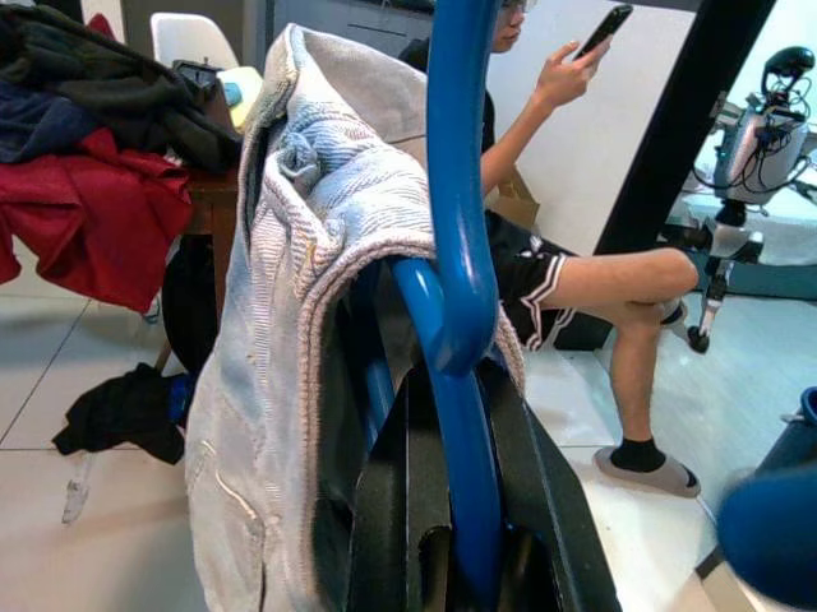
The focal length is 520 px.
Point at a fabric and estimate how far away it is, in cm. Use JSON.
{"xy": [100, 211], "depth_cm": 67.6}
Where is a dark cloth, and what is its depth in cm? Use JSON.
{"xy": [52, 54], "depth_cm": 66.7}
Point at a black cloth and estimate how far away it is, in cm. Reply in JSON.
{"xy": [95, 415], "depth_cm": 114.7}
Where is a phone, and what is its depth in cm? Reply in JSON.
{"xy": [600, 37], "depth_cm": 92.1}
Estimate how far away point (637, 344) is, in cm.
112.2
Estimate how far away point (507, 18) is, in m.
1.00
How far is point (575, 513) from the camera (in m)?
0.07
